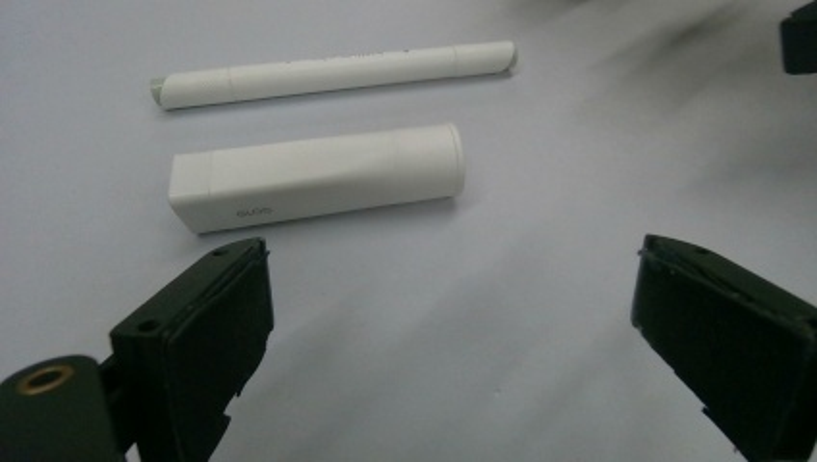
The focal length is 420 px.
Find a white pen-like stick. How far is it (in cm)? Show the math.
Position in the image: (295, 77)
Edges: (153, 93), (515, 53)
Apparent size = √((515 − 153)² + (93 − 53)²) = 364 px
Real size ≈ 14.3 cm
Depth = focal length × real size ÷ apparent size = 420 × 14.3 ÷ 364 = 16.5 cm
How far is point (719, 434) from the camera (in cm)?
11.1
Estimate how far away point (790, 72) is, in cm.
12.7
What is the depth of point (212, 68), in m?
0.175
